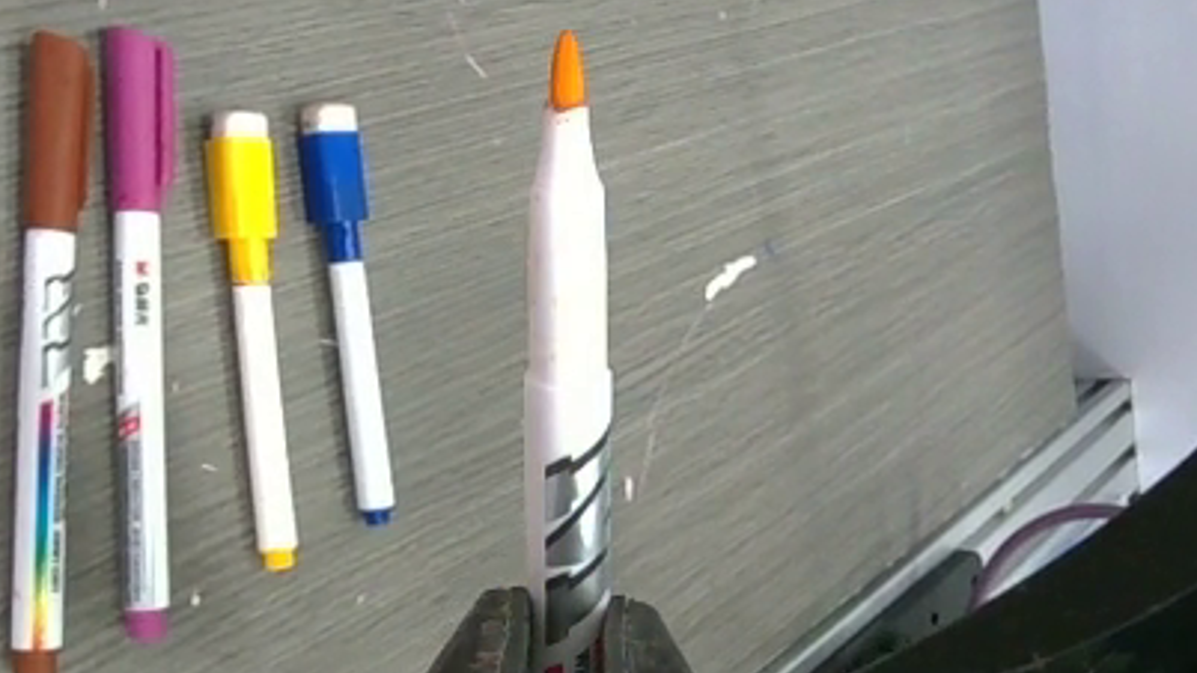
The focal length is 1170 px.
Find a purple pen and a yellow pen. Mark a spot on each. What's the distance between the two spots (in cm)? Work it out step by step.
Purple pen: at (138, 64), depth ~ 26.2 cm
Yellow pen: at (236, 141), depth ~ 27.8 cm
Difference across the image ~ 2.2 cm
Depth difference = 27.8 - 26.2 = 1.6 cm
Distance = sqrt(difference across the image**2 + depth difference**2) = sqrt(2.2**2 + 1.6**2) = 2.7 cm
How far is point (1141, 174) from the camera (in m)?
0.62
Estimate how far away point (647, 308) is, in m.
0.40
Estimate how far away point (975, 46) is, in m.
0.54
